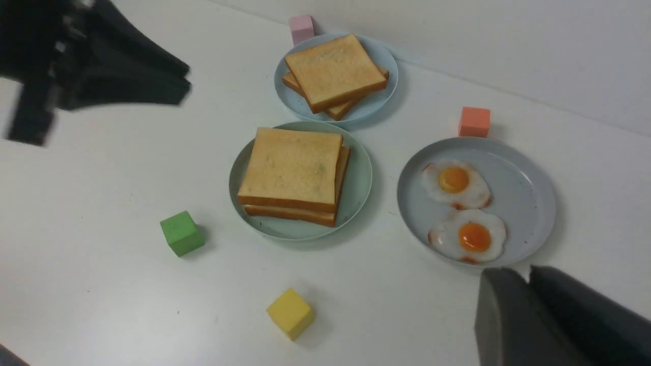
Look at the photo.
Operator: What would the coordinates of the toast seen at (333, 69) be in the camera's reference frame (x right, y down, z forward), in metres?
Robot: (-0.003, -0.180, 0.679)
